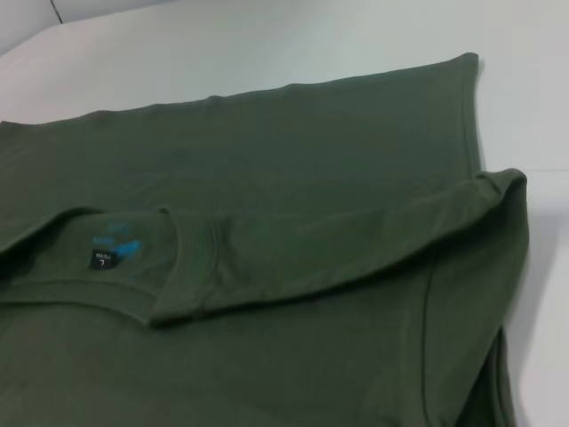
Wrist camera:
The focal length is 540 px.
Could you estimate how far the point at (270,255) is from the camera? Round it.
33 cm.
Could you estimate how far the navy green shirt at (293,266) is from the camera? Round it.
32 cm.
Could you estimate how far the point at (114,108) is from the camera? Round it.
63 cm.
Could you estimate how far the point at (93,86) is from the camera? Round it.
71 cm.
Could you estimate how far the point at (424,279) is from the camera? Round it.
28 cm.
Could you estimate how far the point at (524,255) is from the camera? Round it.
27 cm.
